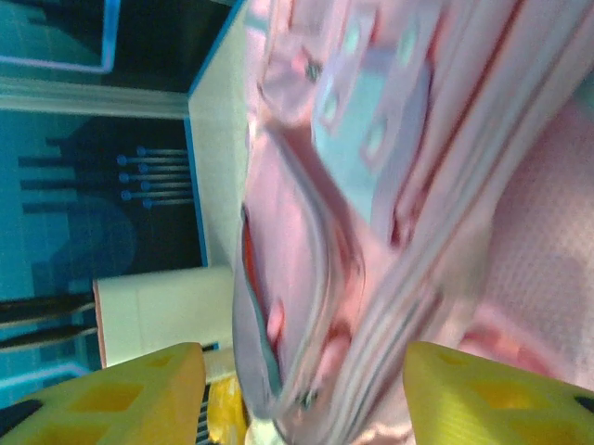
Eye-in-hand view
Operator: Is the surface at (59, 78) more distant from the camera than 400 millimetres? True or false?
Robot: true
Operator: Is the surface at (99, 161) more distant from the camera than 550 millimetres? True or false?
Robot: true
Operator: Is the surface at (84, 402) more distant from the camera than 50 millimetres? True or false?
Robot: true
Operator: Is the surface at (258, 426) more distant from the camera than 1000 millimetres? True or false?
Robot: false
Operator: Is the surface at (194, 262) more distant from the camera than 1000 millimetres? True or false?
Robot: false
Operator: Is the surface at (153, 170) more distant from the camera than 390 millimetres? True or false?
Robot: true
